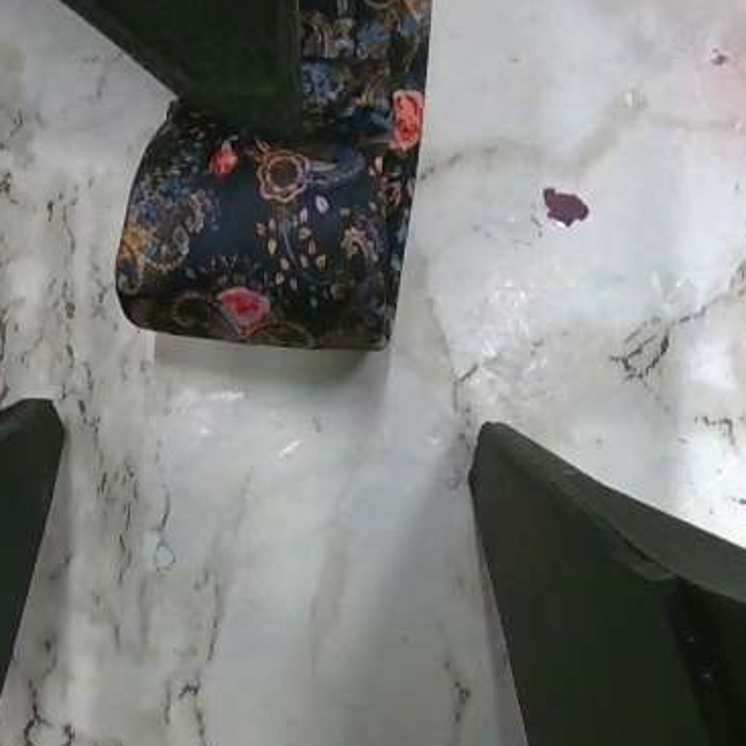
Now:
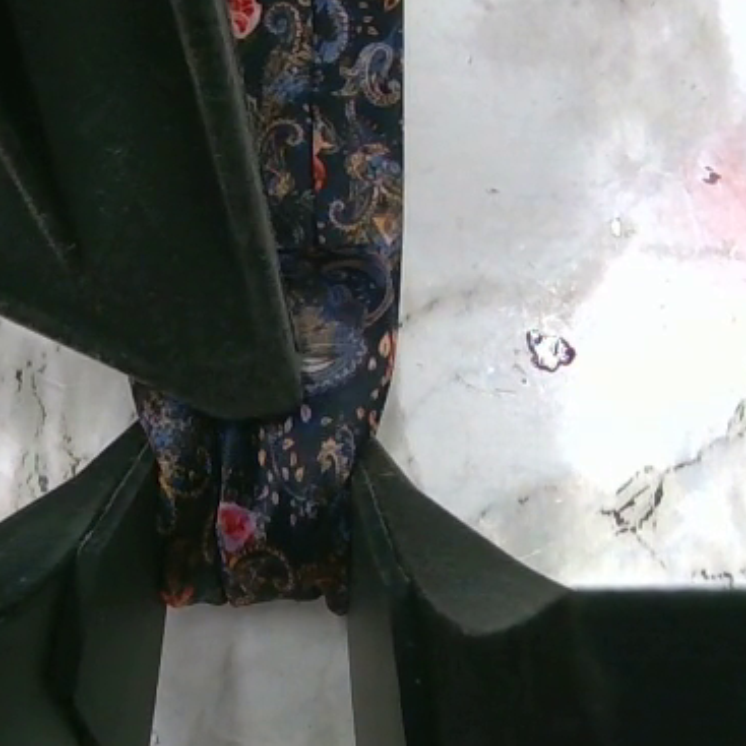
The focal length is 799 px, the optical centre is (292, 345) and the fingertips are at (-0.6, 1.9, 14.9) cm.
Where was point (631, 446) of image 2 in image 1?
[639, 297]
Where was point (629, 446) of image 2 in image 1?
[637, 297]
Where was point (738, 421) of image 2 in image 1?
[740, 281]
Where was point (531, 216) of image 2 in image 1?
[550, 85]
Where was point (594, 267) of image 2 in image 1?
[608, 133]
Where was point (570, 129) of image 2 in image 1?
[588, 8]
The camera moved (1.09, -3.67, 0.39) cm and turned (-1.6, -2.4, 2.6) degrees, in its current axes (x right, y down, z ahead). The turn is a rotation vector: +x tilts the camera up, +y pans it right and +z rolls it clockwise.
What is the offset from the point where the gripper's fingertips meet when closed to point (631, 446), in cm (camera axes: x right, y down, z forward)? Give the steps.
Same point in image 1: (639, 297)
Lens distortion: small
Corrected for the turn = (639, 297) rotated by (1.6, 2.4, -2.6) degrees = (677, 257)
Shift in y = 257 - 446 = -189 px
Pixels from centre = 257 - 345 = -88 px
Depth = (focal length * move down - pixels from centre * move ahead) / shift = (799 * (-3.67) - (-88) * 0.39) / (-189) = (-2932.33 - (-34.32)) / (-189) = -2898.01 / (-189) = 15.3 cm
Right of the camera = (x - centre x) * depth / focal length = (631 - 292) * 15.3 / 799 = 6.5 cm
Down from the camera = (y - centre y) * depth / focal length = (446 - 345) * 15.3 / 799 = 1.9 cm
From the fingertips = (right, down, depth) - fingertips = (6.5, 1.9, 15.3) - (-0.6, 1.9, 14.9) = (7.1, 0.0, 0.4) cm
If I closed now, would that point be between the fingertips? no
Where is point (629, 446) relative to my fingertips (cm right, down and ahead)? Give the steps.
Same point in image 1: (637, 297)
Lens distortion: small
Corrected for the turn = (637, 297) rotated by (1.6, 2.4, -2.6) degrees = (675, 257)
Shift in y = 257 - 446 = -189 px
Pixels from centre = 257 - 345 = -88 px
Depth = (focal length * move down - pixels from centre * move ahead) / shift = (799 * (-3.67) - (-88) * 0.39) / (-189) = (-2932.33 - (-34.32)) / (-189) = -2898.01 / (-189) = 15.3 cm
Right of the camera = (x - centre x) * depth / focal length = (629 - 292) * 15.3 / 799 = 6.5 cm
Down from the camera = (y - centre y) * depth / focal length = (446 - 345) * 15.3 / 799 = 1.9 cm
From the fingertips = (right, down, depth) - fingertips = (6.5, 1.9, 15.3) - (-0.6, 1.9, 14.9) = (7.1, 0.0, 0.4) cm
If I closed now, would that point be between the fingertips? no
